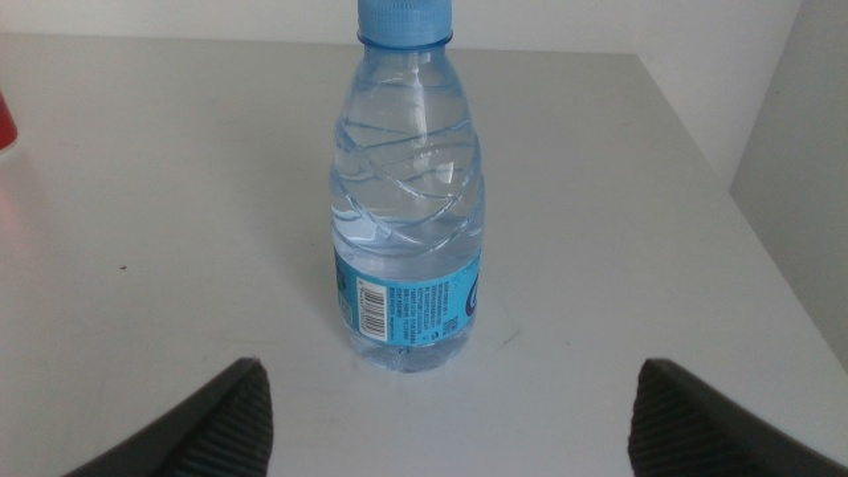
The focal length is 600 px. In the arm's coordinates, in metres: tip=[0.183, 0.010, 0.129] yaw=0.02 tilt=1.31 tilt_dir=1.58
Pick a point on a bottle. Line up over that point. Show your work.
Bottle: pixel (404, 171)
Going straight down, the gripper lands: below the image
Gap right in the image ≈ -0.013 m
Gap up in the image ≈ 0.114 m
Image right, in the arm's axes = (cos(yaw), sin(yaw)) = (cos(0.02), sin(0.02)) = (1.000, 0.020)
Image up, in the arm's axes = (-sin(yaw), cos(yaw)) = (-0.020, 1.000)
Move = gap right × image right + gap up × image up = -0.013 × (1.000, 0.020) + 0.114 × (-0.020, 1.000) = (-0.015, 0.114) m
New position = tip + move = (0.183, 0.010) + (-0.015, 0.114) = (0.168, 0.124) m
Length of the move = √((-0.015)² + 0.114²) = 0.115 m
Lined up to begin with (within 0.02 m)? 0.115 ≥ 0.02, so no
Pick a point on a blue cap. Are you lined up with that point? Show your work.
Blue cap: pixel (402, 24)
Going straight down, the gripper lands: below the image
Gap right in the image ≈ -0.015 m
Gap up in the image ≈ 0.119 m
Image right, in the arm's axes = (cos(yaw), sin(yaw)) = (cos(0.02), sin(0.02)) = (1.000, 0.020)
Image up, in the arm's axes = (-sin(yaw), cos(yaw)) = (-0.020, 1.000)
Move = gap right × image right + gap up × image up = -0.015 × (1.000, 0.020) + 0.119 × (-0.020, 1.000) = (-0.017, 0.119) m
New position = tip + move = (0.183, 0.010) + (-0.017, 0.119) = (0.166, 0.129) m
Length of the move = √((-0.017)² + 0.119²) = 0.120 m
Lined up (within 0.02 m)? 0.120 ≥ 0.02, so no
